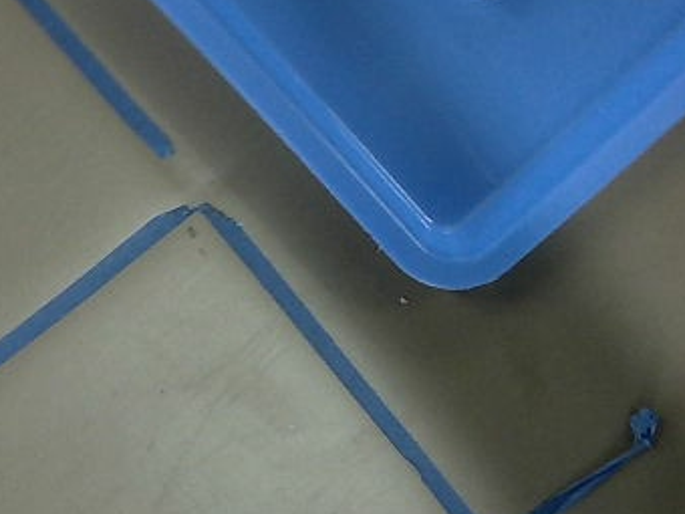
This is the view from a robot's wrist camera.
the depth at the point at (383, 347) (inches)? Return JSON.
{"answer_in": 18.6}
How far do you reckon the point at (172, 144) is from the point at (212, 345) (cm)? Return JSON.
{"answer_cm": 10.2}
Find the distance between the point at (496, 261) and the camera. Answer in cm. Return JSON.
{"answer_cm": 43.3}
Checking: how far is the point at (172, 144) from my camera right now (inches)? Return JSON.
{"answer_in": 17.5}
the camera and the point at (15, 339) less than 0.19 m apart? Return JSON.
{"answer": false}
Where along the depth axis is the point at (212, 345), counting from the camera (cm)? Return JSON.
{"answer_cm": 46.7}
